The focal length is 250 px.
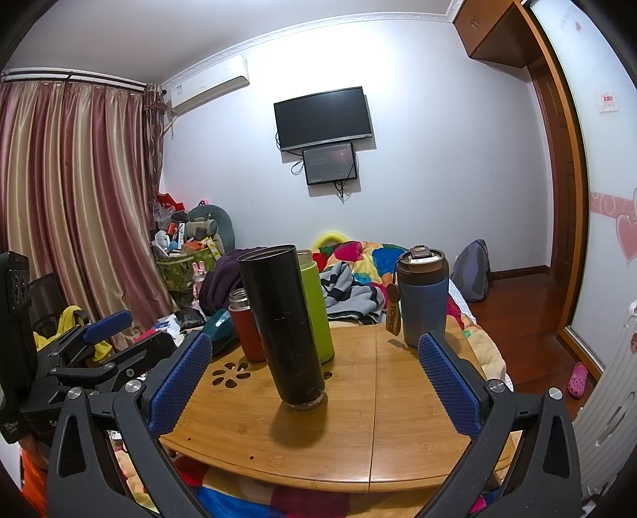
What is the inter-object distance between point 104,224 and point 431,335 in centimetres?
216.3

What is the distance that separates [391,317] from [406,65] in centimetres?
211.8

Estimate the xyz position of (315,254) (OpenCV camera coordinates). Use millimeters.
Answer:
(11, -44, 1104)

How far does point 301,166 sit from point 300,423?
1.92m

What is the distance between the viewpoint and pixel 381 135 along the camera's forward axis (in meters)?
1.68

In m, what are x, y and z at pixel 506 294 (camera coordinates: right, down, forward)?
(1.603, 0.246, 1.566)

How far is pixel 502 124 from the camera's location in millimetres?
1384

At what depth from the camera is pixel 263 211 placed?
6.805 feet

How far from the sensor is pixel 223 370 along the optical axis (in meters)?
0.39

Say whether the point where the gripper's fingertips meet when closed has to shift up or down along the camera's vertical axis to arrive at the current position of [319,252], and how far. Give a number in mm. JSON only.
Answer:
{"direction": "up", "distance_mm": 90}

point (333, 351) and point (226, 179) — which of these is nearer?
point (333, 351)

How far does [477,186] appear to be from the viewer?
162.1 cm

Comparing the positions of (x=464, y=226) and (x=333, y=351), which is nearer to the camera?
(x=333, y=351)

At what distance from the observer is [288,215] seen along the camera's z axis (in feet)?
6.72

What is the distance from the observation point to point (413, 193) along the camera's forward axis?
1.77 meters

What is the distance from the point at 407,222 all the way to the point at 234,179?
1537mm

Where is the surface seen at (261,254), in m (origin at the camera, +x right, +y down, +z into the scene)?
(-0.053, -0.011, 0.250)

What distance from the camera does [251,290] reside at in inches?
9.55

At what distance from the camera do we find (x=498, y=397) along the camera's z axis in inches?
2.19

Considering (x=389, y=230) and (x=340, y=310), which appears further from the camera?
(x=389, y=230)

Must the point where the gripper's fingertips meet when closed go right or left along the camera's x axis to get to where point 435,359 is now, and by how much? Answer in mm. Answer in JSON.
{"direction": "right", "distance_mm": 52}

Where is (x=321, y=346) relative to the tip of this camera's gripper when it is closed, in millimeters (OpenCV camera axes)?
(12, 93, 243)

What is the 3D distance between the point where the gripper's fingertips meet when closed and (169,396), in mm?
82

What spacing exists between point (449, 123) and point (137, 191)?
276.2cm

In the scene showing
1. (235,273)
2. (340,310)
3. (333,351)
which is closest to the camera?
(333,351)

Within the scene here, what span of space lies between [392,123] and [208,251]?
180.7 cm

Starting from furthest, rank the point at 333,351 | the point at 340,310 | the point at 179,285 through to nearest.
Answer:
the point at 179,285
the point at 340,310
the point at 333,351
